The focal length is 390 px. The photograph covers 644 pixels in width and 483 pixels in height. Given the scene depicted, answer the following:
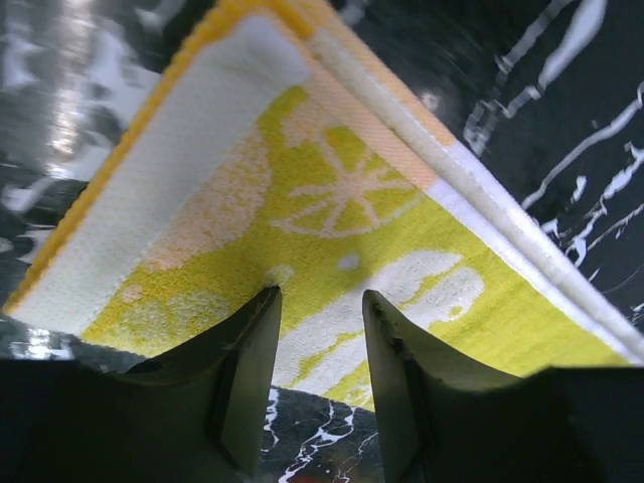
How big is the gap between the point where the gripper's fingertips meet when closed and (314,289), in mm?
5

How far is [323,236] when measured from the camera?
13.7 cm

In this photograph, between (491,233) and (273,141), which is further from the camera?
(491,233)

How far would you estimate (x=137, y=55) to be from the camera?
0.091 meters

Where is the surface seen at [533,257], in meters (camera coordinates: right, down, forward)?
(0.094, 0.005, 0.175)

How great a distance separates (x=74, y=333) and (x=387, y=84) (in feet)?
0.443

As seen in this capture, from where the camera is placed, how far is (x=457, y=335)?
0.642 ft

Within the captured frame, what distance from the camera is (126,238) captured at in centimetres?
12.0

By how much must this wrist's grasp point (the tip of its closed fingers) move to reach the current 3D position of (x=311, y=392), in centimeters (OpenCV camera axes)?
(-0.4, 5.7, 5.3)

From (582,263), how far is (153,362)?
0.198m

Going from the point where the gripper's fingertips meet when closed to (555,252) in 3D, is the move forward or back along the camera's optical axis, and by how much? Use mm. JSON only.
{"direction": "forward", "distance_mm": 29}

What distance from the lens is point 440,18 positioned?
103 millimetres

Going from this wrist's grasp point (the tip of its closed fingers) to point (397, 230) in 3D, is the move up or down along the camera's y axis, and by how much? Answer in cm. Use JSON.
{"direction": "up", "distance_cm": 2.5}

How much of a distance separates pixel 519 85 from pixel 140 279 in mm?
137

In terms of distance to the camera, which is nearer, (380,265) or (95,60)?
(95,60)

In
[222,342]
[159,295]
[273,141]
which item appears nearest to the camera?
[222,342]

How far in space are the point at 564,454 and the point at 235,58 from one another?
10.0 centimetres

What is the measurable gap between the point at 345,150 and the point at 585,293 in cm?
16.8

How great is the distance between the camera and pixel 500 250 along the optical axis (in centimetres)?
16.3

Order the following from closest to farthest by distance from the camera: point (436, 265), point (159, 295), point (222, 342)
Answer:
point (222, 342)
point (159, 295)
point (436, 265)

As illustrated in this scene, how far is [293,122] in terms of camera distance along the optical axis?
110 millimetres

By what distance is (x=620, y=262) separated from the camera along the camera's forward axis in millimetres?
199

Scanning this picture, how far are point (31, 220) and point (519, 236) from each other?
6.85 inches

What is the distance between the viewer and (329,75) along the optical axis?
0.343ft

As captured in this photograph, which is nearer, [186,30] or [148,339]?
[186,30]

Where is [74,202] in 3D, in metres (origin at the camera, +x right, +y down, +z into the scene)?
(-0.070, -0.012, 0.110)

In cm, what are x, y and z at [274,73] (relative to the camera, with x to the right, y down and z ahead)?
(-1.3, -4.4, 10.1)
